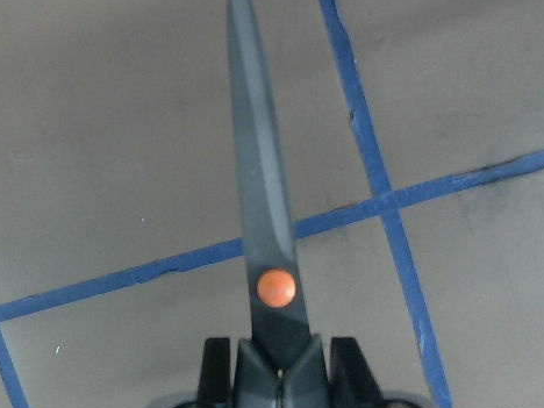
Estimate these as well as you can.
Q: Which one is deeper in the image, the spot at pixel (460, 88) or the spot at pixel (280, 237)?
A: the spot at pixel (460, 88)
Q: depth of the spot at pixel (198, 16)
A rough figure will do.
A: approx. 0.29 m
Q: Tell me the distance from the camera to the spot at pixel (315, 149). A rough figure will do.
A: approx. 0.29 m
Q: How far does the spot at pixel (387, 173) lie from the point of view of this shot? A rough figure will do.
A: approx. 0.29 m
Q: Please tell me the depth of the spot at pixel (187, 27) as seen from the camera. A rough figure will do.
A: approx. 0.29 m
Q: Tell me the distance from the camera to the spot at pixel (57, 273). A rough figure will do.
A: approx. 0.30 m
